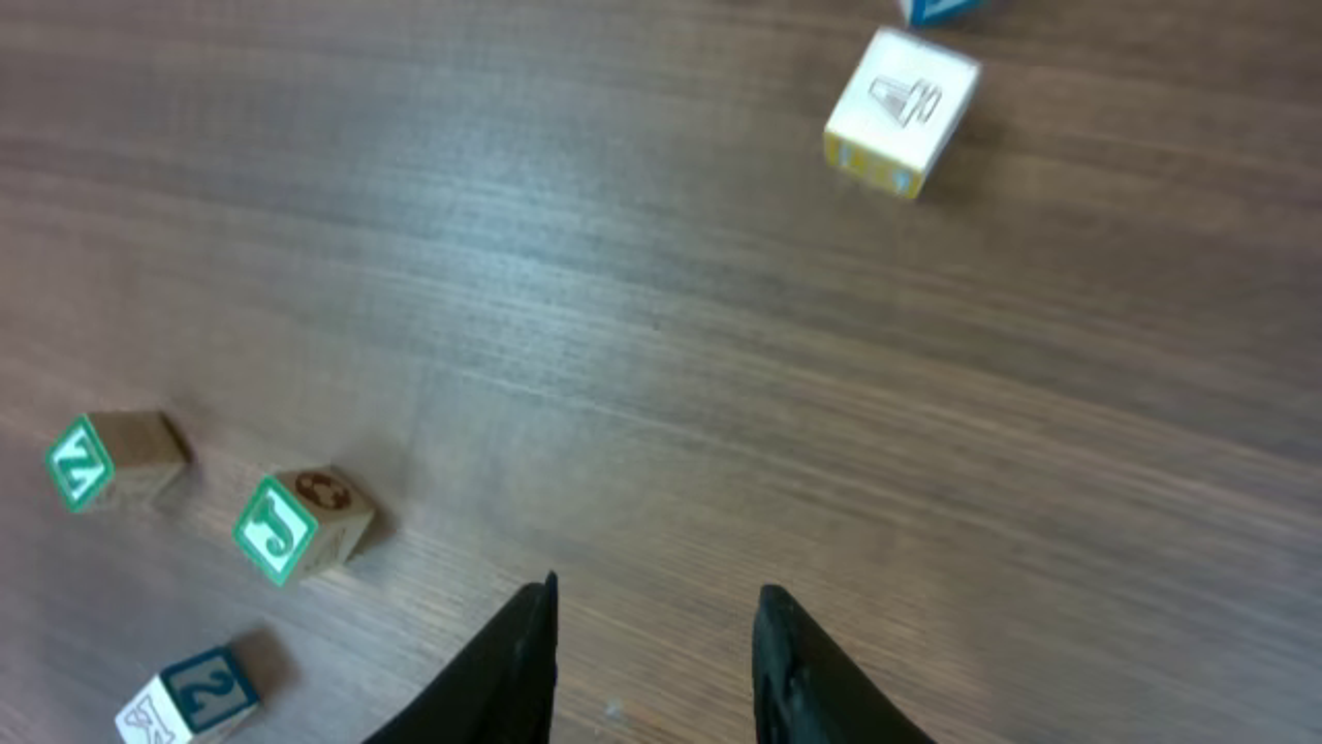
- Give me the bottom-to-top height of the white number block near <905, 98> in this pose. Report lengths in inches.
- 1.2 inches.
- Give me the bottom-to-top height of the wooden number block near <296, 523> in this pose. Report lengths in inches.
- 1.2 inches.
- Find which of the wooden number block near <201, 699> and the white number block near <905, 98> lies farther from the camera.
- The wooden number block.
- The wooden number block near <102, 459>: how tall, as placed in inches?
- 1.2 inches.
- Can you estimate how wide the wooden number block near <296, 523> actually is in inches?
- 1.7 inches.
